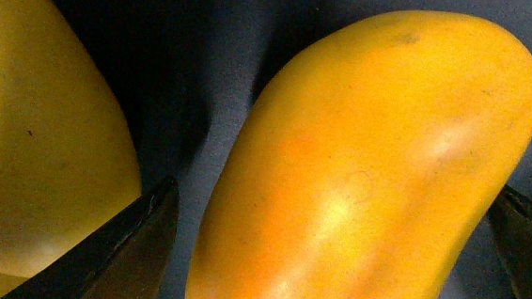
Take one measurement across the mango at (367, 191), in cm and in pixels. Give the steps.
Physical span ≈ 5.5 cm
Endpoints: (246, 120), (462, 247)
Apparent span = √((462 − 246)² + (247 − 120)²) = 251 px
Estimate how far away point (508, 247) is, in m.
0.09
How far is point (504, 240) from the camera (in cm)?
9.2
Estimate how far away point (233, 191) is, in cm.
8.2
